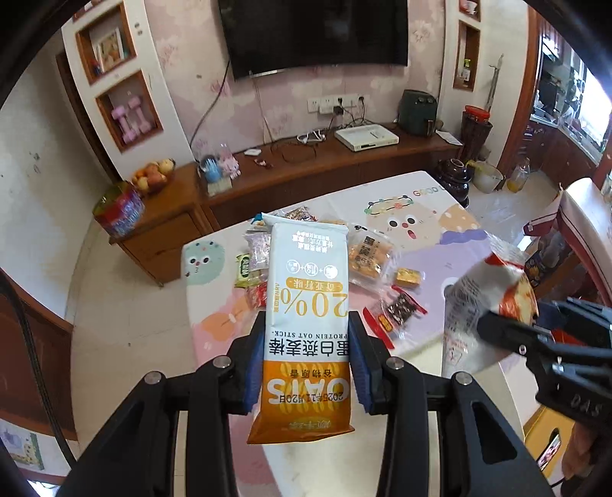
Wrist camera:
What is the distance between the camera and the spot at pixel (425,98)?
1.093 m
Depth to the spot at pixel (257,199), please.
1.164 m
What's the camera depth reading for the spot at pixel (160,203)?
0.913 m
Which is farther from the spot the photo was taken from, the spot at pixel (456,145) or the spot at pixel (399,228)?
The spot at pixel (456,145)
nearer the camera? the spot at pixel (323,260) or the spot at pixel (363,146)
The spot at pixel (323,260)
